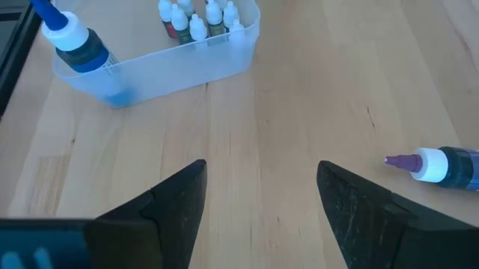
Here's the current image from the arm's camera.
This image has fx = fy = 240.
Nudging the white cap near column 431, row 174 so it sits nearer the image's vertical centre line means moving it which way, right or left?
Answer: left
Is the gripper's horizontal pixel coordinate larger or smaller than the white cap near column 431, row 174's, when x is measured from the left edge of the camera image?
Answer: smaller
